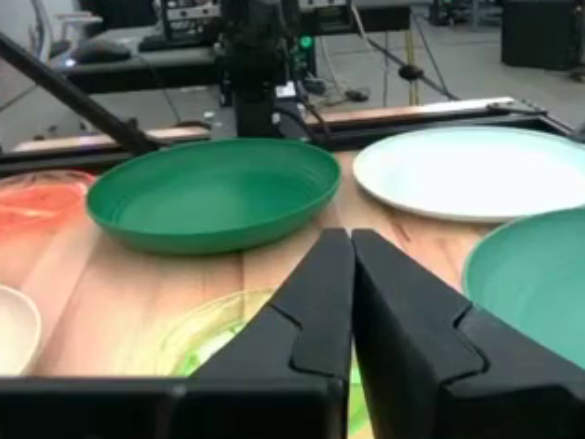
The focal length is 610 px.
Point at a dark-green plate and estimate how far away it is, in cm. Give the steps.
Location: (212, 197)
Edge pixels: (89, 210), (340, 184)
Size in the image = sqrt((340 - 89)^2 + (210 - 184)^2) = 252 px
Real size: about 23.3 cm
Distance from the camera = focal length * real size / size in the image = 610 * 23.3 / 252 = 56.4 cm
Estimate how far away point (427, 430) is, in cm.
6.7
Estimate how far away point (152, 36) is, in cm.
119.9
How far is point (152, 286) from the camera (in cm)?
47.7
